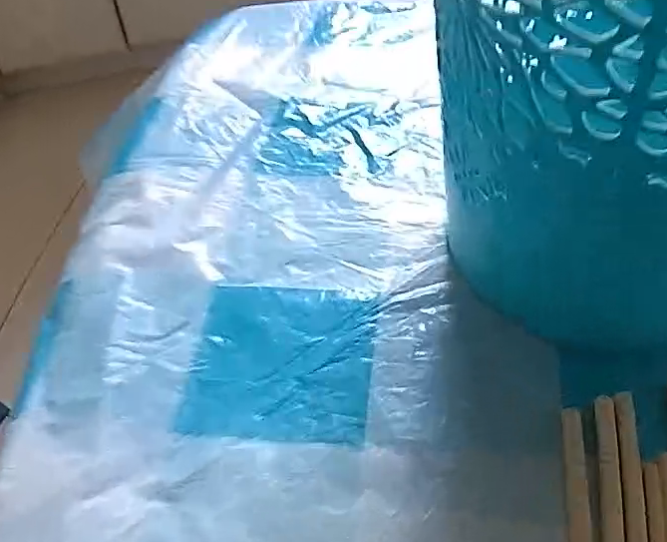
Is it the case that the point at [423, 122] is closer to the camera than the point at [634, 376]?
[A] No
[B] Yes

[A]

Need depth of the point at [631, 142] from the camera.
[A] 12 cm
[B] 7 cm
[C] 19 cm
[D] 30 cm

[A]

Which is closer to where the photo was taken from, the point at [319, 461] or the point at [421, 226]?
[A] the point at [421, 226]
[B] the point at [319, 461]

[B]

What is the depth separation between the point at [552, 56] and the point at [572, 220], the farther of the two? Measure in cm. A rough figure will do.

3 cm

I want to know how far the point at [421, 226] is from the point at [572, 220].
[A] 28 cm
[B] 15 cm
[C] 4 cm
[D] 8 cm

[D]

